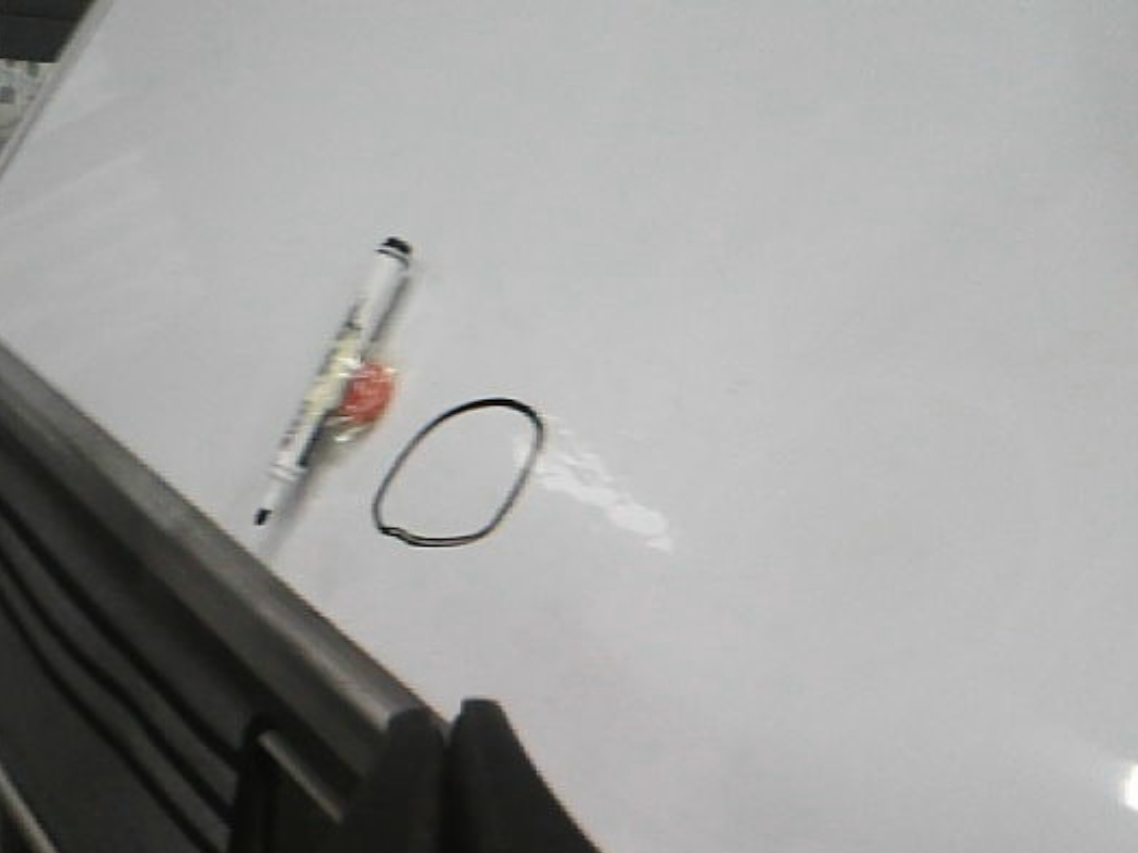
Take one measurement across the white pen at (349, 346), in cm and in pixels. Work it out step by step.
Real size ≈ 14.0 cm
Opposite edges: (261, 523), (402, 242)
Size in pixels = √((402 − 261)² + (523 − 242)²) = 314 px
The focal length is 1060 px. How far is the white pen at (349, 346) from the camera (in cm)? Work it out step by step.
Depth = focal length × real size / size in pixels = 1060 × 14.0 / 314 = 47.3 cm
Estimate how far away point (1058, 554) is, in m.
0.293
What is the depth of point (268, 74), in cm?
59.4
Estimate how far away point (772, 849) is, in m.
0.314
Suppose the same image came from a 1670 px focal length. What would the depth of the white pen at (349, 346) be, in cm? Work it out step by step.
Depth = focal length × real size / size in pixels = 1670 × 14.0 / 314 = 74.5 cm
